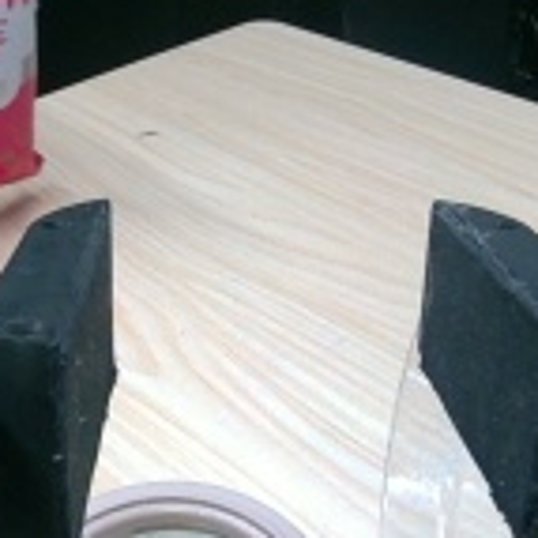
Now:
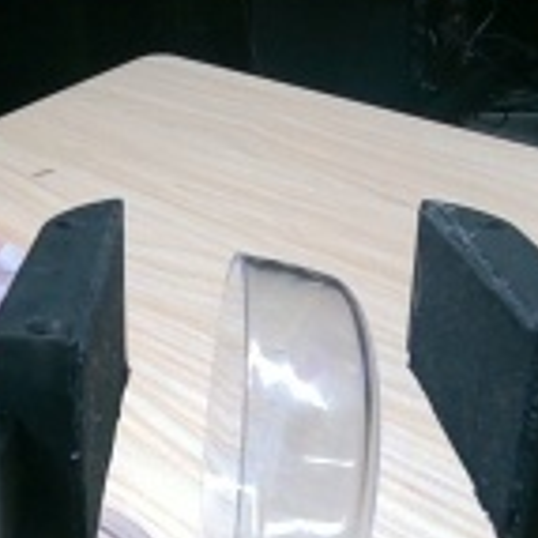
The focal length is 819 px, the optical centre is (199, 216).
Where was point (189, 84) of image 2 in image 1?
[298, 54]
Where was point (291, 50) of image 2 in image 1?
[385, 27]
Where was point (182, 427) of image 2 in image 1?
[293, 410]
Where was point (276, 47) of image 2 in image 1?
[370, 22]
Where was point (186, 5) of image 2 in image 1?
out of view
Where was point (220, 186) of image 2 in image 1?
[332, 162]
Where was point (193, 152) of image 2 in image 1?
[304, 124]
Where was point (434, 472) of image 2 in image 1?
out of view
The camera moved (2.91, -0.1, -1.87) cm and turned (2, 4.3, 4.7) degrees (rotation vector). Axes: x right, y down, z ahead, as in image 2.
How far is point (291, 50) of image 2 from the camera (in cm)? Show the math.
Same point in image 1: (385, 27)
Lens distortion: small
Without the rotation = (385, 27) rotated by (-2, -4.3, -4.7) degrees = (306, 47)
Shift in x = 306 − 291 = 15 px
Pixels from centre = 306 − 199 = 107 px
Depth = (focal length × move right − pixels from centre × move ahead) / shift = (819 × 2.91 − 107 × (-1.87)) / 15 = (2383.29 − (-200.09)) / 15 = 2583.38 / 15 = 172.2 cm
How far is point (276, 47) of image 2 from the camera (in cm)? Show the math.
Same point in image 1: (370, 22)
Lens distortion: small
Without the rotation = (370, 22) rotated by (-2, -4.3, -4.7) degrees = (291, 43)
Shift in x = 291 − 276 = 15 px
Pixels from centre = 291 − 199 = 92 px
Depth = (focal length × move right − pixels from centre × move ahead) / shift = (819 × 2.91 − 92 × (-1.87)) / 15 = (2383.29 − (-172.04)) / 15 = 2555.33 / 15 = 170.4 cm
